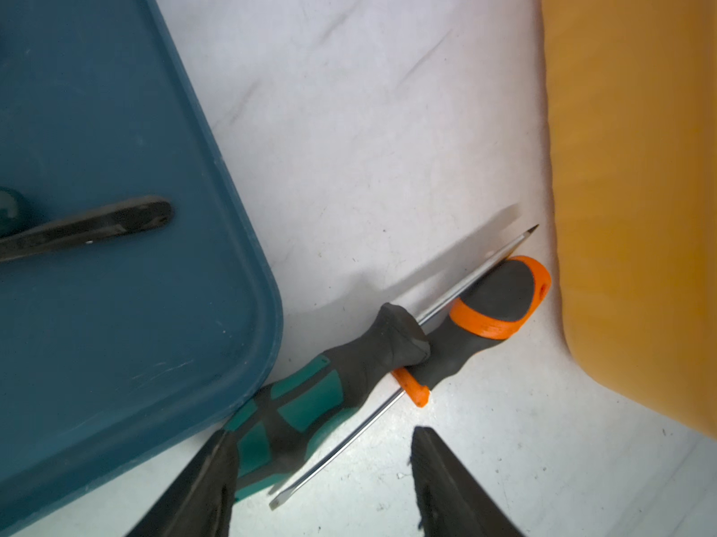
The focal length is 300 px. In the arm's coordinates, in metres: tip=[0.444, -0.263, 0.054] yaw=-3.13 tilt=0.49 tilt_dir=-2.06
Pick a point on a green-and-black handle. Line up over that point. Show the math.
Green-and-black handle: at (313, 408)
Spot straight below the gripper: (310, 426)
Offset right in the image ~ 0.002 m
Offset up in the image ~ 0.005 m
Image right, in the arm's axes = (cos(yaw), sin(yaw)) = (cos(-3.13), sin(-3.13)) = (-1.000, -0.012)
Image up, in the arm's axes = (-sin(yaw), cos(yaw)) = (0.012, -1.000)
Move = offset right * image right + offset up * image up = 0.002 * (-1.000, -0.012) + 0.005 * (0.012, -1.000) = (-0.002, -0.005) m
Target = tip + move = (0.444, -0.263) + (-0.002, -0.005) = (0.442, -0.268) m
Distance to move = sqrt((-0.002)**2 + (-0.005)**2) = 0.005 m
Lined up to begin with (within 0.02 m)? 0.005 < 0.02, so yes
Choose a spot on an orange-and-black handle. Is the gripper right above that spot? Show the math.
Orange-and-black handle: at (495, 302)
Spot straight below the gripper: (310, 426)
Offset right in the image ~ 0.077 m
Offset up in the image ~ 0.036 m
Image right, in the arm's axes = (cos(yaw), sin(yaw)) = (cos(-3.13), sin(-3.13)) = (-1.000, -0.012)
Image up, in the arm's axes = (-sin(yaw), cos(yaw)) = (0.012, -1.000)
Move = offset right * image right + offset up * image up = 0.077 * (-1.000, -0.012) + 0.036 * (0.012, -1.000) = (-0.077, -0.037) m
Target = tip + move = (0.444, -0.263) + (-0.077, -0.037) = (0.367, -0.300) m
Distance to move = sqrt((-0.077)**2 + (-0.037)**2) = 0.085 m
Lined up (within 0.02 m)? 0.085 >= 0.02, so no
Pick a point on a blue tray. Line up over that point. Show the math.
Blue tray: at (57, 326)
Spot straight below the gripper: (310, 426)
Offset right in the image ~ -0.085 m
Offset up in the image ~ 0.032 m
Image right, in the arm's axes = (cos(yaw), sin(yaw)) = (cos(-3.13), sin(-3.13)) = (-1.000, -0.012)
Image up, in the arm's axes = (-sin(yaw), cos(yaw)) = (0.012, -1.000)
Move = offset right * image right + offset up * image up = -0.085 * (-1.000, -0.012) + 0.032 * (0.012, -1.000) = (0.085, -0.031) m
Target = tip + move = (0.444, -0.263) + (0.085, -0.031) = (0.529, -0.294) m
Distance to move = sqrt(0.085**2 + (-0.031)**2) = 0.090 m
Lined up to begin with (within 0.02 m)? 0.090 >= 0.02, so no
